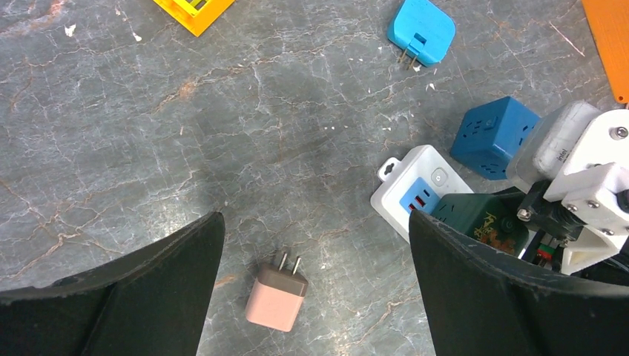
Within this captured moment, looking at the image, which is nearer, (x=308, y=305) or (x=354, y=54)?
(x=308, y=305)

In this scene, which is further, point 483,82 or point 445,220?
point 483,82

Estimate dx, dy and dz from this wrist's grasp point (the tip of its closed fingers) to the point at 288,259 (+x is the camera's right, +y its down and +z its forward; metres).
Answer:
(-0.026, 0.054, 0.142)

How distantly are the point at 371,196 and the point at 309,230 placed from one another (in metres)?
0.070

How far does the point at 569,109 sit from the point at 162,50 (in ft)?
0.941

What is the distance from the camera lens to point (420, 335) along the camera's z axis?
1.064 ft

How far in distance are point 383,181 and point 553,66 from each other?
282 millimetres

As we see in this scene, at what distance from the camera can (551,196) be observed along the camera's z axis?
0.128 metres

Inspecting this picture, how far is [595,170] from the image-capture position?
121 millimetres

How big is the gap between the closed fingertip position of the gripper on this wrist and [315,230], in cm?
15.3

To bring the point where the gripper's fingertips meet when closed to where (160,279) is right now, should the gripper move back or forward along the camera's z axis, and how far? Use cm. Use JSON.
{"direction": "back", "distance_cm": 5.9}

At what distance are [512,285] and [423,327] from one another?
293mm

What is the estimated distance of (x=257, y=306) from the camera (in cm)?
25.6

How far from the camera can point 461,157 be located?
335mm

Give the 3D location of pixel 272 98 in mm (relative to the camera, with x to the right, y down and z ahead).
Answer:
(-43, -74, 295)

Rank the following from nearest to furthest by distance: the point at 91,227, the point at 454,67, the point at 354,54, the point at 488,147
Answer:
the point at 91,227
the point at 488,147
the point at 354,54
the point at 454,67

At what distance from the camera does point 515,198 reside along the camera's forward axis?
0.789ft

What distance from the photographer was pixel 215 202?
0.907 ft

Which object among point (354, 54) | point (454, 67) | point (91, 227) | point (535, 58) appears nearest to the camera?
point (91, 227)

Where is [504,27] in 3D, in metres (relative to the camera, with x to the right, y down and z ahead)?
(0.219, -0.181, 0.377)

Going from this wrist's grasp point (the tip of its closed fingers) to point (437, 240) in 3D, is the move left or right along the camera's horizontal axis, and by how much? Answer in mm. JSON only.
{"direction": "right", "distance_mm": 44}

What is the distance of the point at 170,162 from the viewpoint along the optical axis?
10.56 inches

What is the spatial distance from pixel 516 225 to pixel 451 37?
20.4cm

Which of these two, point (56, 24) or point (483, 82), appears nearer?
point (56, 24)

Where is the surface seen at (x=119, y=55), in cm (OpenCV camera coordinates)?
(-16.5, -10.1, 26.1)

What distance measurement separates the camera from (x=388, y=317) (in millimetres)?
316

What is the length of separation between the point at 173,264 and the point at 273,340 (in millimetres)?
220
